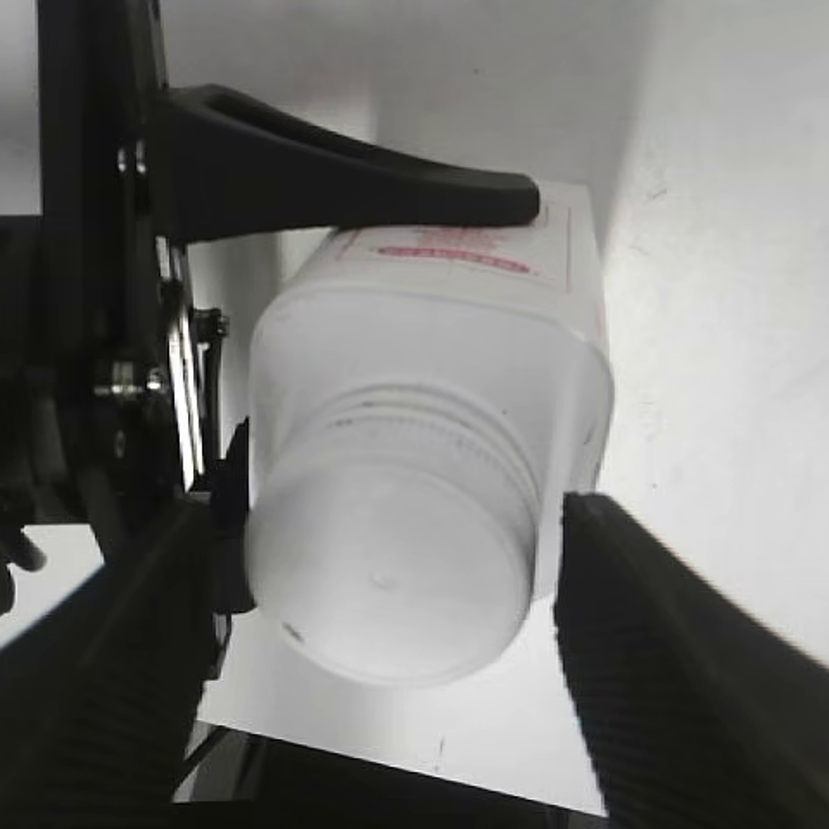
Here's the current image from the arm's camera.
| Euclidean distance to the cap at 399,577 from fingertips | 0.6 centimetres |
